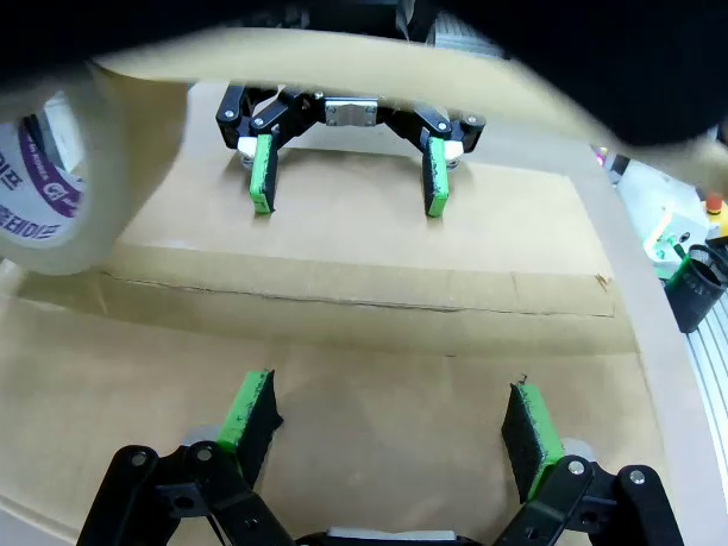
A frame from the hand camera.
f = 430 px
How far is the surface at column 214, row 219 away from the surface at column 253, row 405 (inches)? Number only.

5.4

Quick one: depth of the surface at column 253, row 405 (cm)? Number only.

11.3

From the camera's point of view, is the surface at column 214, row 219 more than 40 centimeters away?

no

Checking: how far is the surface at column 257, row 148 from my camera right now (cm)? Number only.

21.7

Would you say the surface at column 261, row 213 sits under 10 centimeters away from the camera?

no

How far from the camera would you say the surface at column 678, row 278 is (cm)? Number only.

48.4

